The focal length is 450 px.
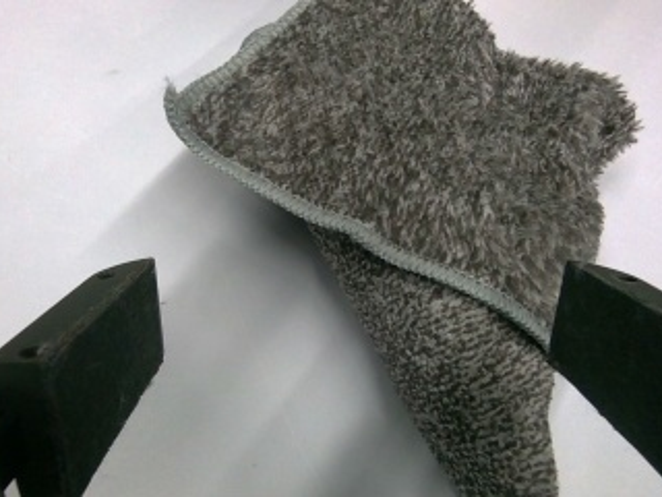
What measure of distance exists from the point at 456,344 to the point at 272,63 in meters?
0.112

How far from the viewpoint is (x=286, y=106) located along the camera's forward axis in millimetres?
147

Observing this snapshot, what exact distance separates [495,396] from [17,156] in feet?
0.621

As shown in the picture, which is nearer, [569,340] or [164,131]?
[569,340]

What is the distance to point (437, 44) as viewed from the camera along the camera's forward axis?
0.556 ft

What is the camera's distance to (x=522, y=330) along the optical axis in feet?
0.404

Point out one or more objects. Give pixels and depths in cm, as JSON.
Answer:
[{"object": "folded grey fuzzy cloth", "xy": [427, 156], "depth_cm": 13.5}]

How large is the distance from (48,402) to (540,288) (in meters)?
0.116

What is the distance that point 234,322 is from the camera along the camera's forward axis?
0.150 meters

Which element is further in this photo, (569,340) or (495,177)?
(495,177)

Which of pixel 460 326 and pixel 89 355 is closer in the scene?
pixel 89 355

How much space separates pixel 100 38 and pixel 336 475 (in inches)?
8.21

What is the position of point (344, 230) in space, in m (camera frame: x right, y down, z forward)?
(0.004, -0.005, 0.125)

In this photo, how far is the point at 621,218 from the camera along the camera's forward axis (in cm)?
18.4

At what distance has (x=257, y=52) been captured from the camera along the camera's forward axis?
6.24 inches

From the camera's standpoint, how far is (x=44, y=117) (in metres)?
0.181

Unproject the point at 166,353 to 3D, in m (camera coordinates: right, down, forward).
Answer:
(-0.053, 0.034, 0.144)

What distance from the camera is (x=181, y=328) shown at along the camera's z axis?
0.148 meters
